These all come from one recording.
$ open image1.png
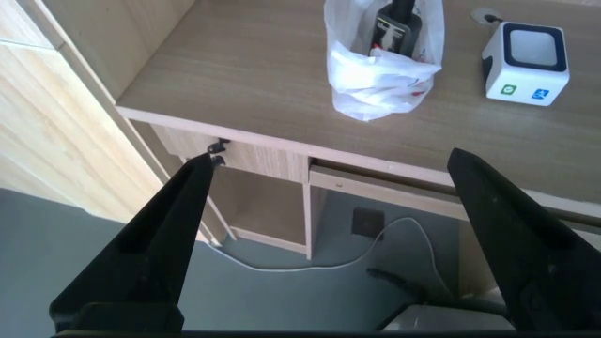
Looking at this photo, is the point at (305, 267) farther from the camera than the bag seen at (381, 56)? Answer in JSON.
{"result": true}
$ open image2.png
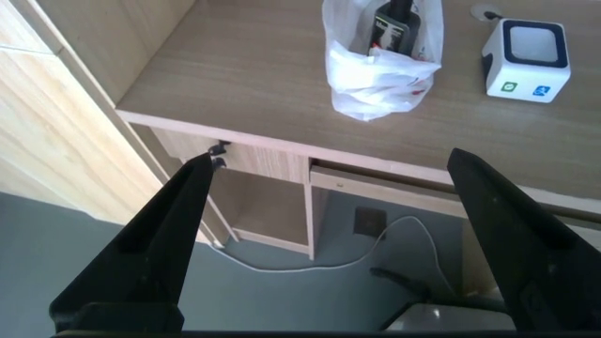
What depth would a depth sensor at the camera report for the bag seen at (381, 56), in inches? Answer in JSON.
{"result_in": 14.5}
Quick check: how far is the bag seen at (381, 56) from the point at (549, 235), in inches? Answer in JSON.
{"result_in": 12.9}
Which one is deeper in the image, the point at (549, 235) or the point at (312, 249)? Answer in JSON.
{"result": "point at (312, 249)"}
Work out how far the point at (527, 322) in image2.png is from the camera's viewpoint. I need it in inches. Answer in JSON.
{"result_in": 3.3}
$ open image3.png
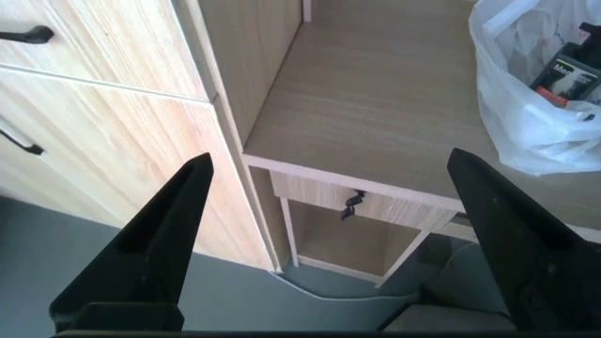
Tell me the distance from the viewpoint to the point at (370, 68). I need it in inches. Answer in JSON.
{"result_in": 19.0}
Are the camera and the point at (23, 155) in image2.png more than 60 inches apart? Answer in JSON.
{"result": false}
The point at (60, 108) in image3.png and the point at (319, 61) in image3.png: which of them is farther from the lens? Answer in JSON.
{"result": "point at (319, 61) in image3.png"}
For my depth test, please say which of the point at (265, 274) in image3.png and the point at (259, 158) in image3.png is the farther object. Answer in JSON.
{"result": "point at (265, 274) in image3.png"}
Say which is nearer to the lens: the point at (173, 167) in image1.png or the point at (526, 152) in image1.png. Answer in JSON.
{"result": "point at (526, 152) in image1.png"}
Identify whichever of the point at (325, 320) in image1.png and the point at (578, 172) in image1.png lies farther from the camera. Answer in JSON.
{"result": "point at (325, 320) in image1.png"}
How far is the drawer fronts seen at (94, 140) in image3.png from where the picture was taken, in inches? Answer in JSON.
{"result_in": 17.6}
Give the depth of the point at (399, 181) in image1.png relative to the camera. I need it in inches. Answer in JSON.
{"result_in": 19.6}
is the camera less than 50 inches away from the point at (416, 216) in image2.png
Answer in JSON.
{"result": true}
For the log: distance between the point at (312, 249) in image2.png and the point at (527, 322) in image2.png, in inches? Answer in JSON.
{"result_in": 31.6}
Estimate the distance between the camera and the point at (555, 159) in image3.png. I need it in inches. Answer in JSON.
{"result_in": 13.9}
